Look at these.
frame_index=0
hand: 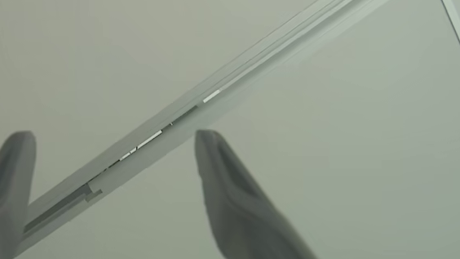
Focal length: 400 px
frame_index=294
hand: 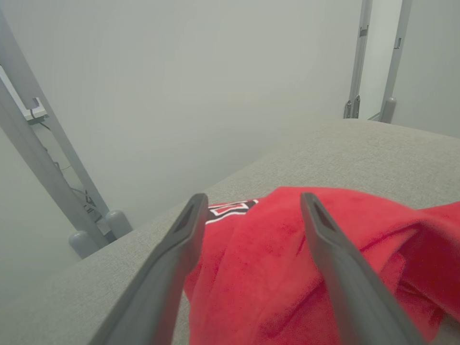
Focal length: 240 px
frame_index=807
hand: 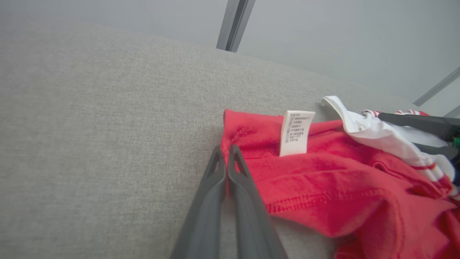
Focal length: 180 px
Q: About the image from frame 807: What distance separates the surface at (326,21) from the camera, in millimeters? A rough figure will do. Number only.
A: 541
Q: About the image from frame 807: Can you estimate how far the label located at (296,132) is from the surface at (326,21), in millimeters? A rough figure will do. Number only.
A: 586
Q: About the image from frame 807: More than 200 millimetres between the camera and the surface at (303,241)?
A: Nope.
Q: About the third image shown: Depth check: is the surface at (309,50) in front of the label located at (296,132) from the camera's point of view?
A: Nope.
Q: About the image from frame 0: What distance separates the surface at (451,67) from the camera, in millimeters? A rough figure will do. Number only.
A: 875
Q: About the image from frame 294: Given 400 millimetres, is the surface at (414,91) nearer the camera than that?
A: Nope.
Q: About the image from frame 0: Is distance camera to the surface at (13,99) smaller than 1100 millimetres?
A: Yep.
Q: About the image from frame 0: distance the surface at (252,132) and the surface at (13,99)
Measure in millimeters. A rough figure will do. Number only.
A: 424
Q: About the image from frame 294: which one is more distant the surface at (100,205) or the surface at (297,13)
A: surface at (297,13)
